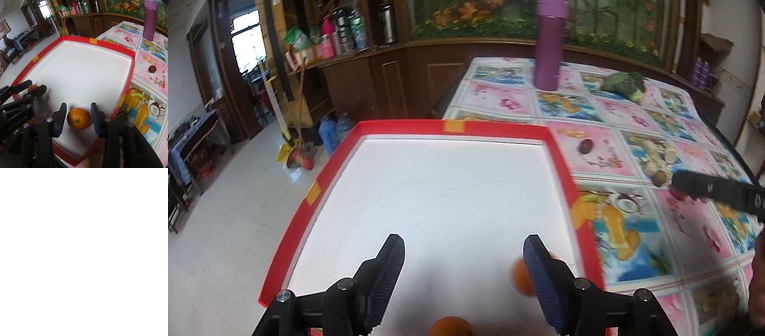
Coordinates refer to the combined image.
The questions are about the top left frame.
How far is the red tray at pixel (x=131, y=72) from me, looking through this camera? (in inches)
5.2 inches.
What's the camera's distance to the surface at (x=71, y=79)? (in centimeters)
Looks like 17.2 centimeters.
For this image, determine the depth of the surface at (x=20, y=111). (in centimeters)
I'd estimate 7.0 centimeters.
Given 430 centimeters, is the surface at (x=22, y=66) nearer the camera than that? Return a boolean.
True
